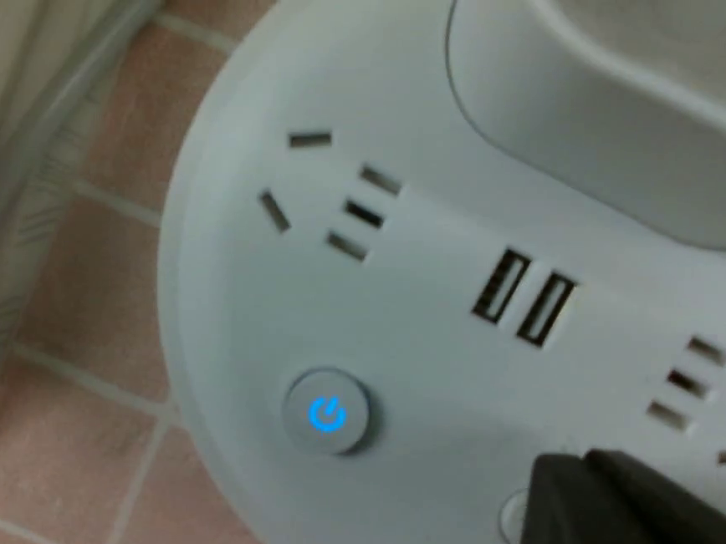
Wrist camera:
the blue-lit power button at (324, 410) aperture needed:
0.016 meters
